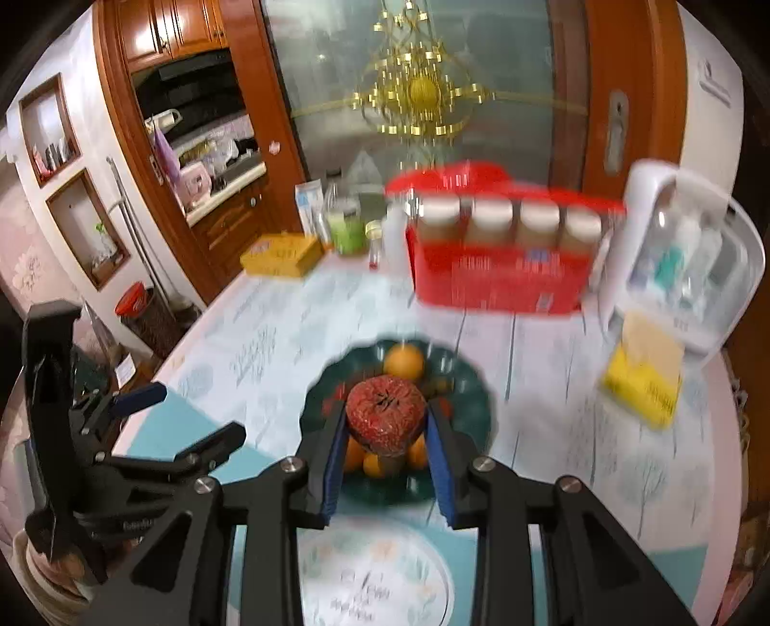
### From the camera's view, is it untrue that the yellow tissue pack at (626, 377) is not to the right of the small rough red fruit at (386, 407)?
Yes

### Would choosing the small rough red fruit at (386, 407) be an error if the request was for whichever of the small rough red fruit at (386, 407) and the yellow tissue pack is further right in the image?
Yes

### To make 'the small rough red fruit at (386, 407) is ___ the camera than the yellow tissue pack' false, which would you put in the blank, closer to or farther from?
Farther from

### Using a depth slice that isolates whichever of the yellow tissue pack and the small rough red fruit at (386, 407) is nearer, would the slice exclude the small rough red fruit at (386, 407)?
No

